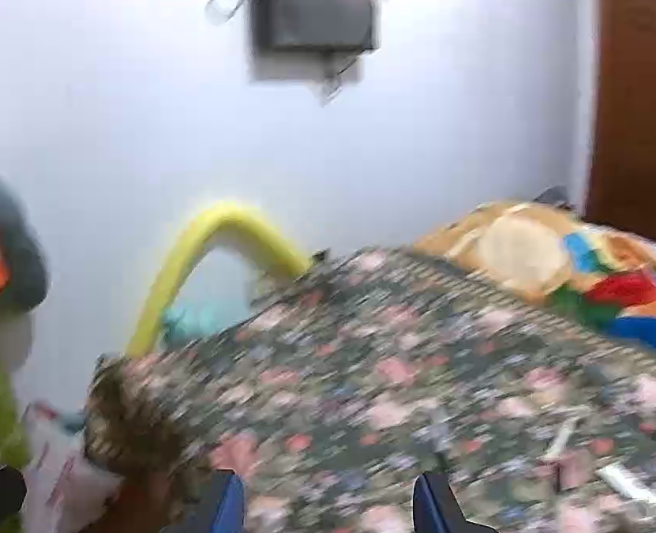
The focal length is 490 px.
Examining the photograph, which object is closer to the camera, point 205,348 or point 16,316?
point 205,348

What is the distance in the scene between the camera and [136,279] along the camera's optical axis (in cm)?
121.7

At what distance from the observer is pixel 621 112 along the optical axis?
2.391 meters

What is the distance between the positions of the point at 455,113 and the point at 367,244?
0.676 m

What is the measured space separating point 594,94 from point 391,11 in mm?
1676

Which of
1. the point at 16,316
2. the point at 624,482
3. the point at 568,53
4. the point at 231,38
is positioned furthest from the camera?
the point at 568,53

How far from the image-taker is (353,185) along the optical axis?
1.623m

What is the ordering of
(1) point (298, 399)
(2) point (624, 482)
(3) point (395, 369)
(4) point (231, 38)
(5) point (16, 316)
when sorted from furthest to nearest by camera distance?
(4) point (231, 38)
(5) point (16, 316)
(3) point (395, 369)
(1) point (298, 399)
(2) point (624, 482)

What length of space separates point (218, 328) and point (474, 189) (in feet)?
4.524

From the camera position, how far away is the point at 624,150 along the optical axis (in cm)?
244.4

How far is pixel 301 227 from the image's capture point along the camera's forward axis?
153.5cm

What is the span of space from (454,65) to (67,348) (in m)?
1.675

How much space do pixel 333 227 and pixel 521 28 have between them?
142.6 centimetres

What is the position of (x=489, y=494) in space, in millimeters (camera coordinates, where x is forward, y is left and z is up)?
(439, -168, -227)

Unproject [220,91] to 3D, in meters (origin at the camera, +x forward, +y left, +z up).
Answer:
(1.236, 0.281, 0.479)

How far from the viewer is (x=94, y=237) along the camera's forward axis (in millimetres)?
1117

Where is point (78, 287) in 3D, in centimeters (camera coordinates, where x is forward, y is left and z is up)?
(111.6, 62.5, -3.1)

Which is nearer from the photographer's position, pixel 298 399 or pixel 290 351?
pixel 298 399

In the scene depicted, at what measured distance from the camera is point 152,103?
1125 mm

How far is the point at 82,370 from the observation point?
116.6 cm

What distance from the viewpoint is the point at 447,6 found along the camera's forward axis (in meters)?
1.672

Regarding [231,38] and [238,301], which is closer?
[231,38]

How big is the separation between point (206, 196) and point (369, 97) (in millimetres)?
650
